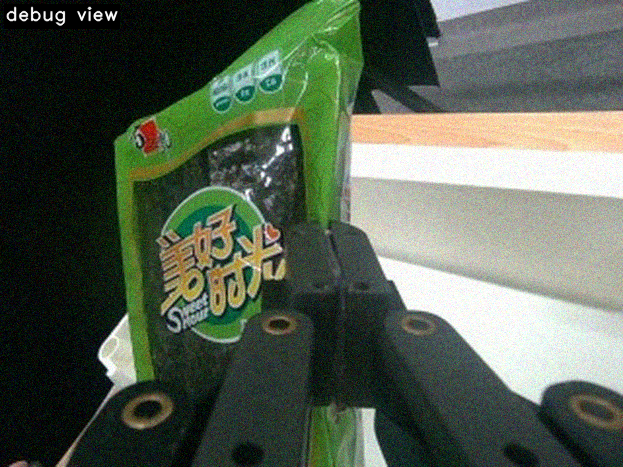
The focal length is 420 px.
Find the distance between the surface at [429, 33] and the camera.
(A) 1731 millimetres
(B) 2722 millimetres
(A) 1731 millimetres
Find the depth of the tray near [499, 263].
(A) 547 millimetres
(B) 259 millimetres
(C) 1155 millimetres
(B) 259 millimetres
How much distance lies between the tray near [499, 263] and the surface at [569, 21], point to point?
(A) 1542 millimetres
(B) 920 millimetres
(A) 1542 millimetres
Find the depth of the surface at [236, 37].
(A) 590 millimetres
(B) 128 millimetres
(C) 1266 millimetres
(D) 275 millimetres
(C) 1266 millimetres
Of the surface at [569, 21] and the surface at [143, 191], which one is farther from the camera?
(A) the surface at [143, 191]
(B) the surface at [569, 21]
(B) the surface at [569, 21]
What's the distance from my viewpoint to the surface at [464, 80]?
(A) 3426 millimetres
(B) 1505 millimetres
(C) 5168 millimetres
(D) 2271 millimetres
(B) 1505 millimetres
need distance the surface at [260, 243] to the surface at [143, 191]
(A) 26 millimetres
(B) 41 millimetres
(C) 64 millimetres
(C) 64 millimetres
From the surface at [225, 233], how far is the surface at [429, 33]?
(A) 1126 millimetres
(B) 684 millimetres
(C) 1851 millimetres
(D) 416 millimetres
(C) 1851 millimetres
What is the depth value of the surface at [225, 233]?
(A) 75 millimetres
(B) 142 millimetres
(B) 142 millimetres
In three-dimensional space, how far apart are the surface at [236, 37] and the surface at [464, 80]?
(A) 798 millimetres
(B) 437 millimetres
(A) 798 millimetres
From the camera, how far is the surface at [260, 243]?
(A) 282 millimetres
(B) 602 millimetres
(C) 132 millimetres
(C) 132 millimetres
